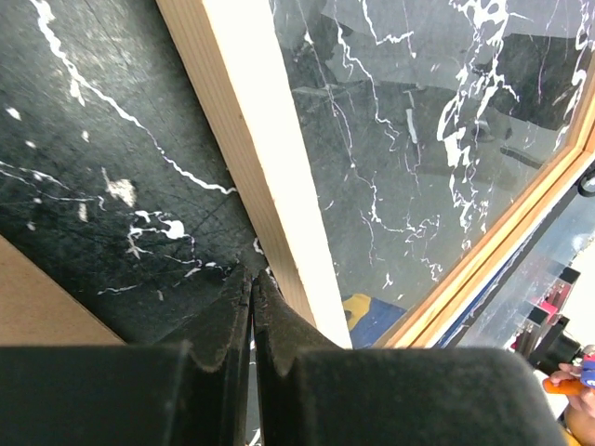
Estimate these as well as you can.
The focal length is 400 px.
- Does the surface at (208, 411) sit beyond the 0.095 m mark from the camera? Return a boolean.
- False
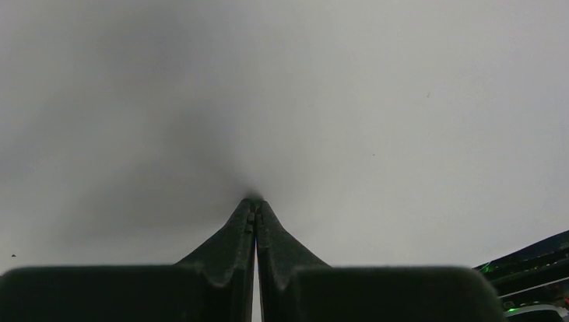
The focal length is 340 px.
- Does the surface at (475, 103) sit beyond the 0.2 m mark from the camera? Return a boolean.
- False
